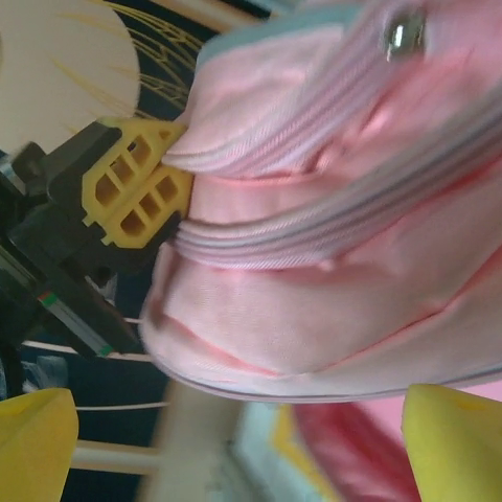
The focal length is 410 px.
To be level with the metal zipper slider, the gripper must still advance 58 millimetres.
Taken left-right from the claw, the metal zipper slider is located 45 millimetres to the right.
